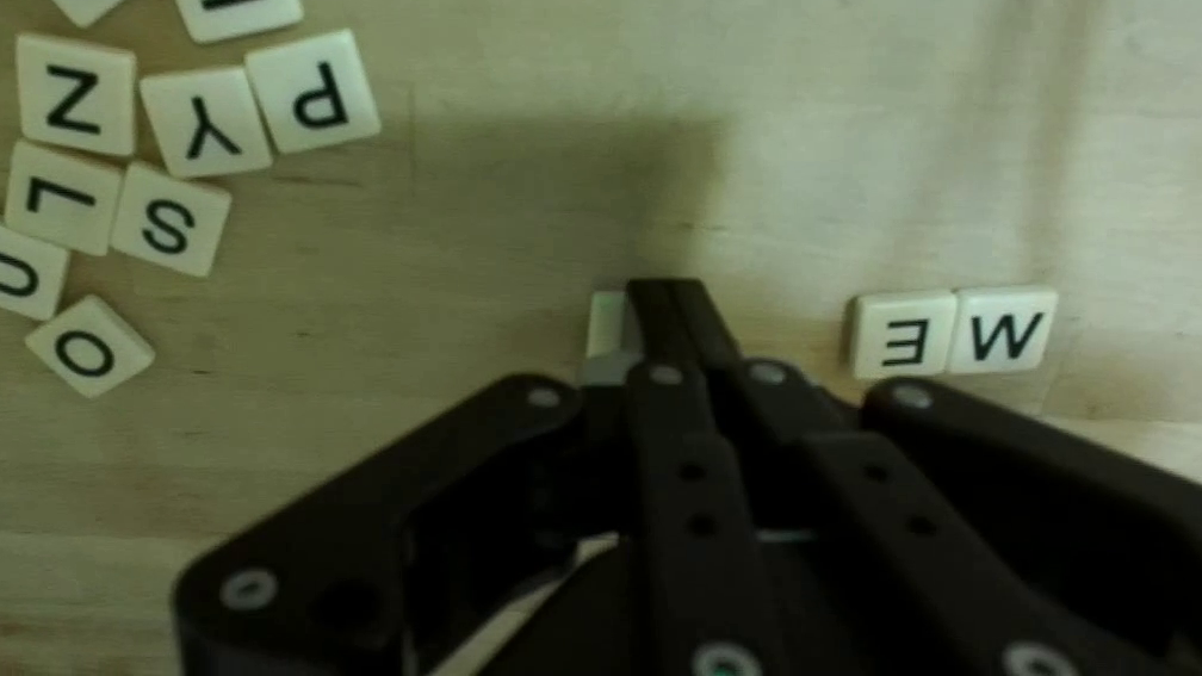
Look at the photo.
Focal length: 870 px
Suppose an object were set at the exact midpoint of the pale tile at column 606, row 323 and the loose tiles at column 63, row 196. Would it show up left of the pale tile at column 606, row 323 in the image?

yes

True or false: from the camera, it is false that the loose tiles at column 63, row 196 is right of the pale tile at column 606, row 323?

true

